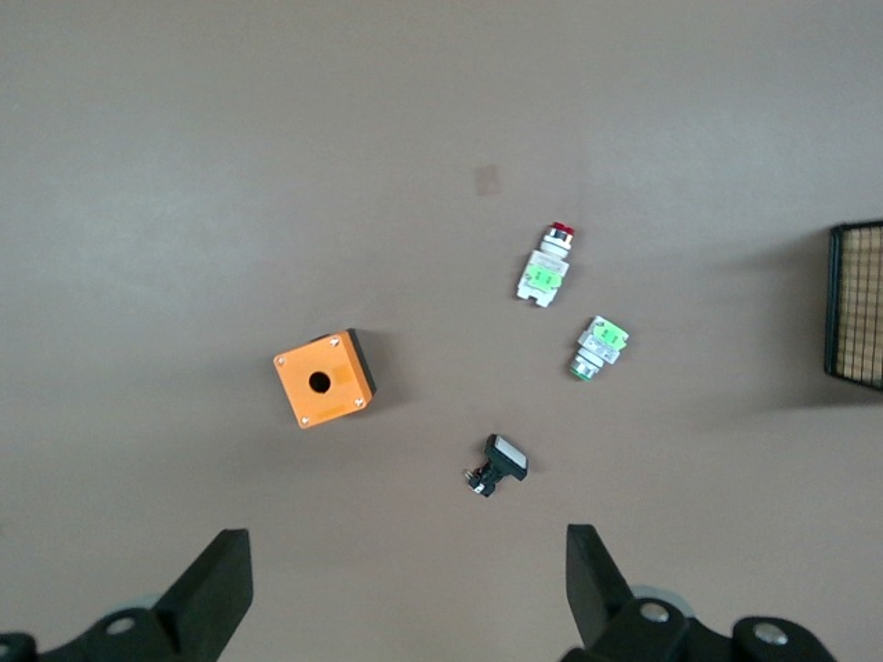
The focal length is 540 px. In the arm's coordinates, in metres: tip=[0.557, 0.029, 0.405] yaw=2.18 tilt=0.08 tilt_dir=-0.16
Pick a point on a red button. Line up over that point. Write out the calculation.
Red button: at (549, 262)
Going straight down, the gripper lands at: (458, 338)
Error right in the image: about 0.094 m
Error up in the image: about 0.080 m
Image right, in the arm's axes = (cos(yaw), sin(yaw)) = (cos(2.18), sin(2.18)) = (-0.572, 0.820)
Image up, in the arm's axes = (-sin(yaw), cos(yaw)) = (-0.820, -0.572)
Move = error right * image right + error up * image up = 0.094 * (-0.572, 0.820) + 0.080 * (-0.820, -0.572) = (-0.119, 0.031) m
Target = tip + move = (0.557, 0.029) + (-0.119, 0.031) = (0.438, 0.060) m
Distance to move = sqrt((-0.119)^2 + 0.031^2) = 0.123 m
Lined up before moving (within 0.02 m)? 0.123 >= 0.02, so no
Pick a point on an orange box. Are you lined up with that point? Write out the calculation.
Orange box: at (322, 379)
Going straight down, the gripper lands at: (458, 338)
Error right in the image: about -0.132 m
Error up in the image: about -0.031 m
Image right, in the arm's axes = (cos(yaw), sin(yaw)) = (cos(2.18), sin(2.18)) = (-0.572, 0.820)
Image up, in the arm's axes = (-sin(yaw), cos(yaw)) = (-0.820, -0.572)
Move = error right * image right + error up * image up = -0.132 * (-0.572, 0.820) + (-0.031) * (-0.820, -0.572) = (0.101, -0.091) m
Target = tip + move = (0.557, 0.029) + (0.101, -0.091) = (0.658, -0.062) m
Distance to move = sqrt(0.101^2 + (-0.091)^2) = 0.136 m
Lined up (within 0.02 m)? 0.136 >= 0.02, so no
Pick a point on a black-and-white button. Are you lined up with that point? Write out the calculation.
Black-and-white button: at (501, 464)
Going straight down, the gripper lands at: (458, 338)
Error right in the image: about 0.045 m
Error up in the image: about -0.128 m
Image right, in the arm's axes = (cos(yaw), sin(yaw)) = (cos(2.18), sin(2.18)) = (-0.572, 0.820)
Image up, in the arm's axes = (-sin(yaw), cos(yaw)) = (-0.820, -0.572)
Move = error right * image right + error up * image up = 0.045 * (-0.572, 0.820) + (-0.128) * (-0.820, -0.572) = (0.079, 0.110) m
Target = tip + move = (0.557, 0.029) + (0.079, 0.110) = (0.636, 0.139) m
Distance to move = sqrt(0.079^2 + 0.110^2) = 0.135 m
Lined up (within 0.02 m)? 0.135 >= 0.02, so no
